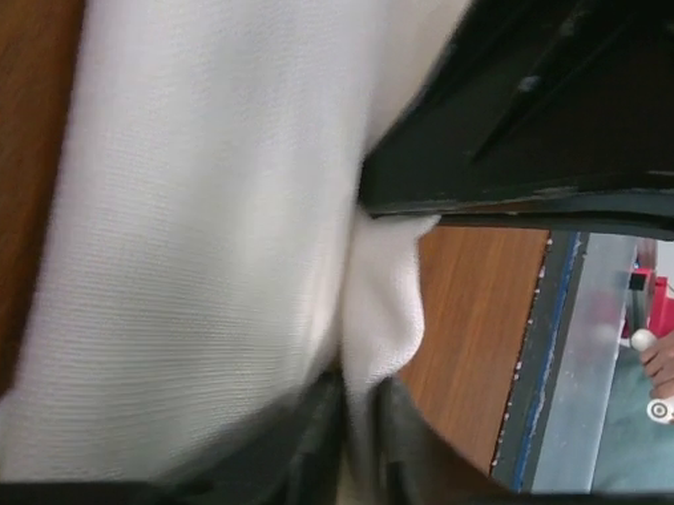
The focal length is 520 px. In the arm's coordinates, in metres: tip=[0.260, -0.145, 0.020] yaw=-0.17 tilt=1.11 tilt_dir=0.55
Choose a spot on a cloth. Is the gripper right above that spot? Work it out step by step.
Cloth: at (214, 263)
Where the gripper would land: (347, 383)
Offset right in the image ≈ -0.048 m
Offset up in the image ≈ 0.041 m
Image right, in the arm's axes = (cos(yaw), sin(yaw)) = (cos(-0.17), sin(-0.17)) = (0.986, -0.169)
Image up, in the arm's axes = (-sin(yaw), cos(yaw)) = (0.169, 0.986)
Move = offset right × image right + offset up × image up = -0.048 × (0.986, -0.169) + 0.041 × (0.169, 0.986) = (-0.040, 0.049) m
New position = tip + move = (0.260, -0.145) + (-0.040, 0.049) = (0.220, -0.096) m
Distance to move = √((-0.040)² + 0.049²) = 0.063 m
Lined up (within 0.02 m)? 0.063 ≥ 0.02, so no
